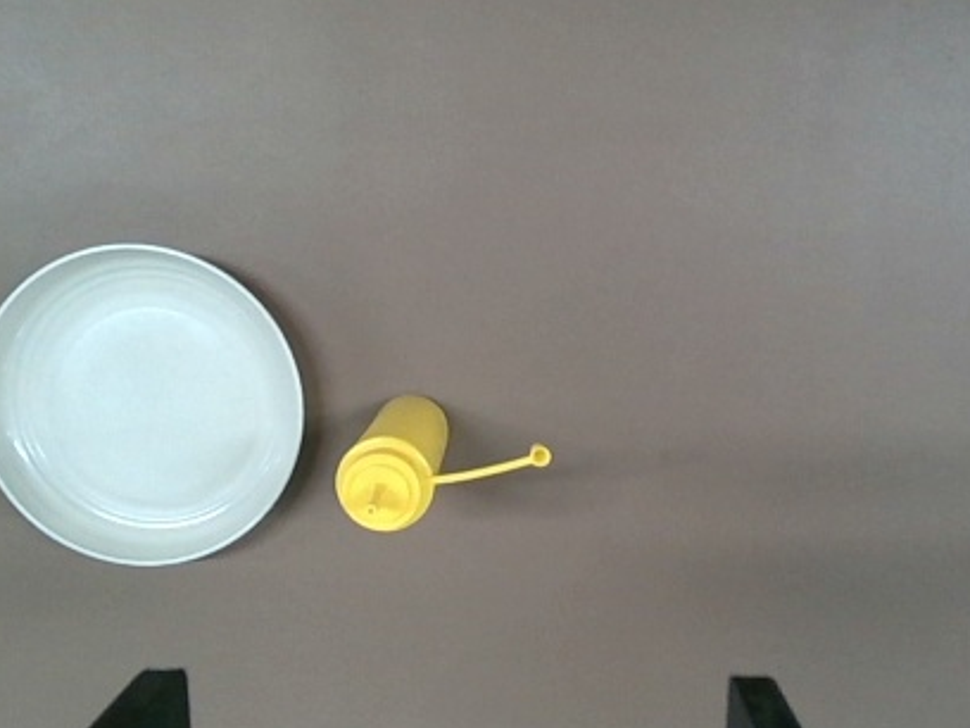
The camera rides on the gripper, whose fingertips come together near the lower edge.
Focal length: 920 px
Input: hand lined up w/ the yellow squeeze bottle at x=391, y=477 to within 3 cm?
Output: No
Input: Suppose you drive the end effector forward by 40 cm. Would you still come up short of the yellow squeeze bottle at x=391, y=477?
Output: No
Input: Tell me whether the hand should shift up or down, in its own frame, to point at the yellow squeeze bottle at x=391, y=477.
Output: Down
